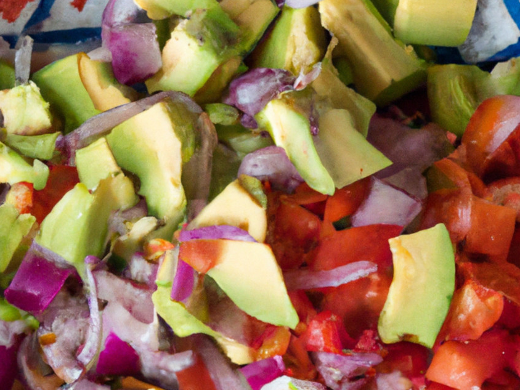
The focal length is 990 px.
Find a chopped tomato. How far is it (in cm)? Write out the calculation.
Position in the image: (355, 246)
Opposite edges: (312, 257), (400, 231)
Apparent size = √((400 - 312)² + (257 - 231)²) = 92 px
Actual size ≈ 2.7 cm
Distance = focal length · actual size / apparent size = 990 · 2.7 / 92 = 29.1 cm
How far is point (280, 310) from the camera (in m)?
0.272
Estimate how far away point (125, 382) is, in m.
0.285
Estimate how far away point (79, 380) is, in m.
0.283
